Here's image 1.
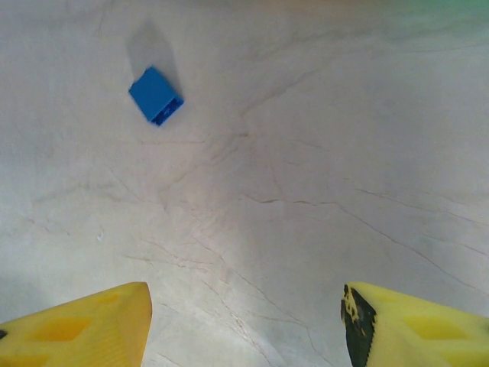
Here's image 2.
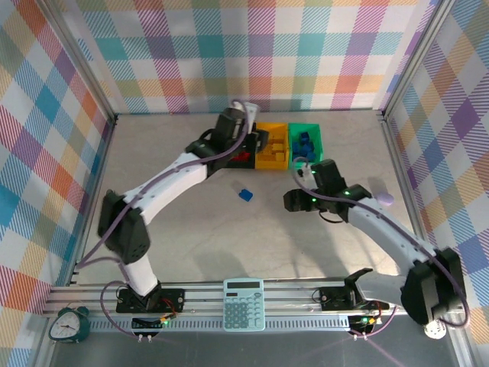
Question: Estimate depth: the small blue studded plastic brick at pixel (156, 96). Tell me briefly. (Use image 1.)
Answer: About 244 millimetres from the camera.

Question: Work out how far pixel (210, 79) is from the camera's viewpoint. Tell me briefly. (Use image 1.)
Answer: The depth is 246 millimetres.

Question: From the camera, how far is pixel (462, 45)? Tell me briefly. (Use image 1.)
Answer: Approximately 186 millimetres.

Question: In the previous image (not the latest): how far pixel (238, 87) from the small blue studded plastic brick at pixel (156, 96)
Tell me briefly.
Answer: My estimate is 67 millimetres.

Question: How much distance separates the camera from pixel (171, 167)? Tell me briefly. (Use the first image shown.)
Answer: 251 millimetres from the camera.

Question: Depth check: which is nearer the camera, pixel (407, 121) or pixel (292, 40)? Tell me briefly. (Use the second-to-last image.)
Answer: Pixel (407, 121), by the look of it.

